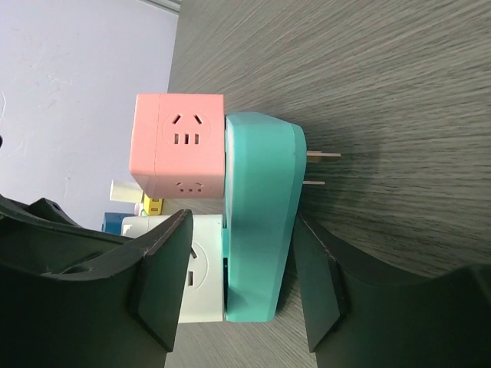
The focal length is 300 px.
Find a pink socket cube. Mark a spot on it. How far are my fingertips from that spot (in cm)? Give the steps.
Where the fingertips would meet: at (240, 219), depth ≈ 14.9 cm
Pink socket cube: at (178, 139), depth ≈ 17.2 cm
Forward = object depth - fingertip depth = 17.2 - 14.9 = 2.3 cm
Right of the fingertips ≈ -3.6 cm
Down from the fingertips ≈ -4.3 cm
Straight-line distance = √(forward² + right² + down²) = √(2.3² + (-3.6)² + (-4.3)²) = 6.1 cm
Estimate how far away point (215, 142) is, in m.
0.169
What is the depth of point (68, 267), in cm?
15.1
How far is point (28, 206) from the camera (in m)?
0.223
